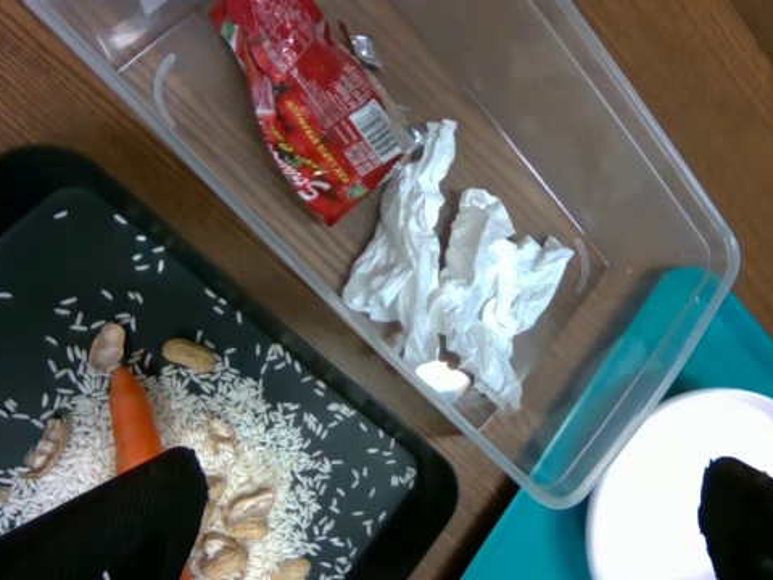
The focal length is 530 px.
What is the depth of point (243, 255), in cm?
28.7
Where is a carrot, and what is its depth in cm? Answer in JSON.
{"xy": [139, 445], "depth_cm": 24.3}
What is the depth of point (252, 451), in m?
0.282
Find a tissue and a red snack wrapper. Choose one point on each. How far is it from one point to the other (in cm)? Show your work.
Tissue: pixel (393, 281), depth ≈ 29.7 cm
Red snack wrapper: pixel (326, 123), depth ≈ 28.1 cm
Offset in the image plane ≈ 9.1 cm
Depth offset = 29.7 − 28.1 = 1.6 cm
Straight-line distance = √(offset in the image plane² + depth offset²) = √(9.1² + 1.6²) = 9.2 cm
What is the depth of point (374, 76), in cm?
31.5
